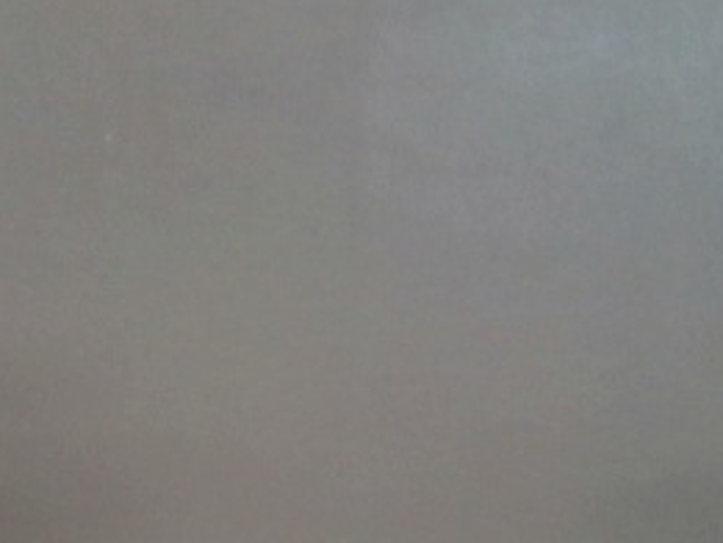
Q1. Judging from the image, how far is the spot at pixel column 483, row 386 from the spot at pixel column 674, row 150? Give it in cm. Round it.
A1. roughly 16 centimeters

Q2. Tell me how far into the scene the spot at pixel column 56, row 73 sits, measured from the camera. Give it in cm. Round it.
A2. roughly 55 centimeters

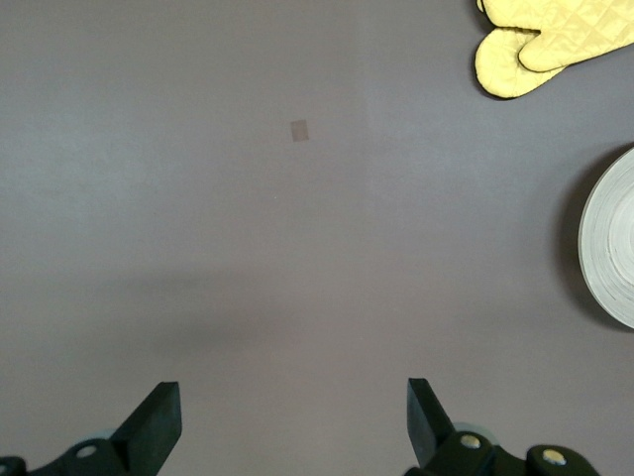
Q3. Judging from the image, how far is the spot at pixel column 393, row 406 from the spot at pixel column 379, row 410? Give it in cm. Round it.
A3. roughly 2 centimeters

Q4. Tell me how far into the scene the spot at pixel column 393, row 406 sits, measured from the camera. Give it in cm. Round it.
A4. roughly 61 centimeters

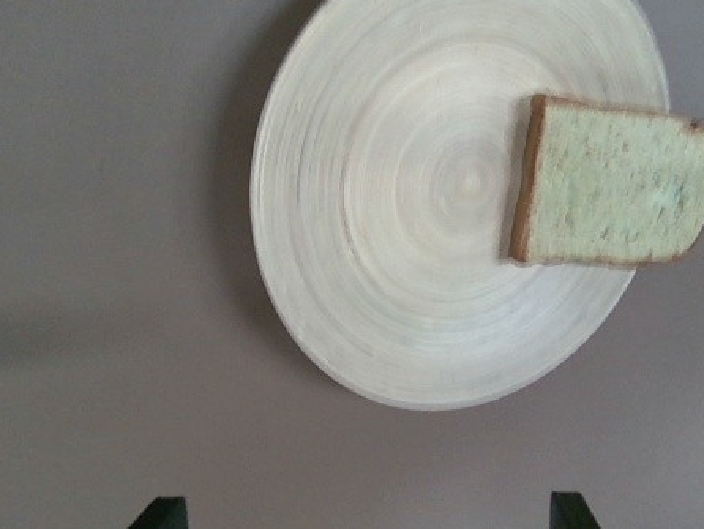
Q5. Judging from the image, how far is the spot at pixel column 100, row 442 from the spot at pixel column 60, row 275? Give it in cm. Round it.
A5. roughly 11 centimeters

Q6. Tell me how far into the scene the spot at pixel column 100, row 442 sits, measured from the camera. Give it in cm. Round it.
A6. roughly 37 centimeters

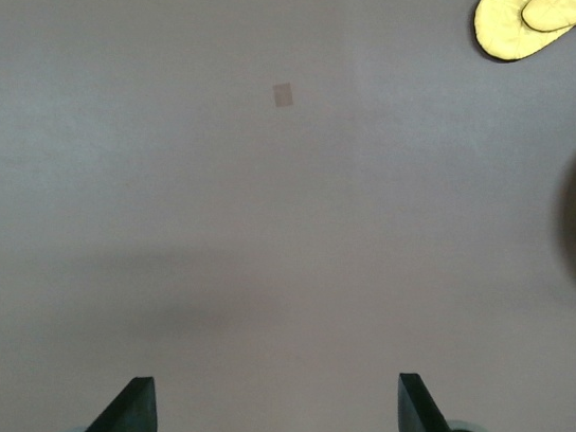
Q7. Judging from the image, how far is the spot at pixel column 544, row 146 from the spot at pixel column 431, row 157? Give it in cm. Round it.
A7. roughly 16 centimeters

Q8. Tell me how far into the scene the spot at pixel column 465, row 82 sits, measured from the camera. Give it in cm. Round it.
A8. roughly 55 centimeters

